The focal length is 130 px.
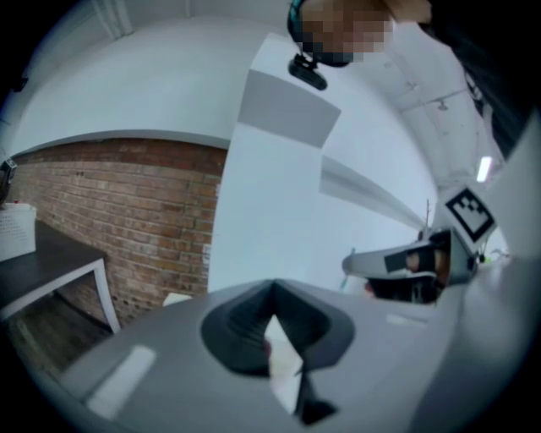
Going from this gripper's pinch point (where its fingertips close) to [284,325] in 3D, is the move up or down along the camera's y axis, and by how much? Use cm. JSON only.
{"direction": "down", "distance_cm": 3.9}

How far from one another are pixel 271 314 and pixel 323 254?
0.79m

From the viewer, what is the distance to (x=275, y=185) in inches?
19.22

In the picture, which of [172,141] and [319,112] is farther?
[172,141]

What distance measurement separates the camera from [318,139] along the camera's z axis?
51.7cm

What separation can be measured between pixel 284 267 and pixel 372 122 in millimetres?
1371

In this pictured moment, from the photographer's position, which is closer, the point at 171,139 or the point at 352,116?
the point at 171,139

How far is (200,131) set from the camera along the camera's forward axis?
0.44 meters

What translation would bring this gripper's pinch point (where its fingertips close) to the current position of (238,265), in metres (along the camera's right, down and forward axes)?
(-0.133, 0.138, 0.341)

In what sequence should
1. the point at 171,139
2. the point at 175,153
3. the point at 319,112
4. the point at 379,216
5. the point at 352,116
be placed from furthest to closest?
the point at 379,216
the point at 352,116
the point at 175,153
the point at 171,139
the point at 319,112

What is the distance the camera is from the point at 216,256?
42.8 centimetres

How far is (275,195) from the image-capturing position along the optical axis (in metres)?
0.49

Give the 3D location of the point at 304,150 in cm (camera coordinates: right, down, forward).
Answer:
(14.7, -29.4, 52.8)

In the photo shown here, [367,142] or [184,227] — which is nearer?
[184,227]

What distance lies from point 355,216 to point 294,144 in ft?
2.47

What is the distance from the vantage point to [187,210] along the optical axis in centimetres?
55.8

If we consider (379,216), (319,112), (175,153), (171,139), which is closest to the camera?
(319,112)

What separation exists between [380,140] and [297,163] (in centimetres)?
101.1

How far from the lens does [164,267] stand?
0.51 metres

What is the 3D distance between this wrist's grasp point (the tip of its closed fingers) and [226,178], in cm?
41.2

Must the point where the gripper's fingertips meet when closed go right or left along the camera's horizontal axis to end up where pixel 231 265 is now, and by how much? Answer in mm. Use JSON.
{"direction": "left", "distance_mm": 161}

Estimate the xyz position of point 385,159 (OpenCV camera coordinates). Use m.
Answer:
(0.991, -0.487, 0.834)

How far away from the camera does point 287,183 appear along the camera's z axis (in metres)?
0.50

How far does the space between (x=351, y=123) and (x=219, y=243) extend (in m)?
1.08

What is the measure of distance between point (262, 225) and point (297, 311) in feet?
1.34

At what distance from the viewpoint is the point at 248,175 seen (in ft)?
1.50

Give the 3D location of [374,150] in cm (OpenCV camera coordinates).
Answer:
(80.4, -50.4, 77.2)
